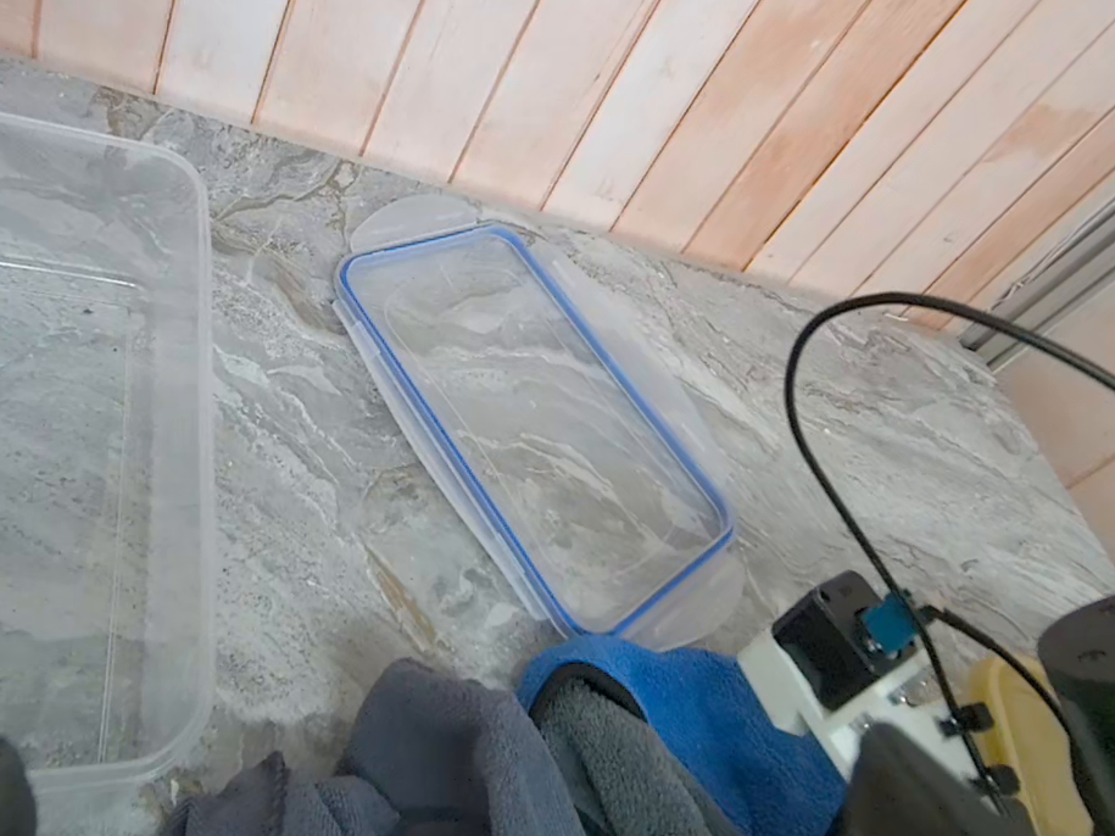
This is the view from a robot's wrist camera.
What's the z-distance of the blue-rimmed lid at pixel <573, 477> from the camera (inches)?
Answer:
Roughly 17.3 in
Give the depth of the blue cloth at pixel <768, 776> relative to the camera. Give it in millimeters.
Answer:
Roughly 335 mm
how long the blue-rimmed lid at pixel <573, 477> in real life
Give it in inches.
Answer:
Roughly 10.1 in
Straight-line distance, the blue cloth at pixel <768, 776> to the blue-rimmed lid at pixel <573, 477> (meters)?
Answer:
Roughly 0.154 m
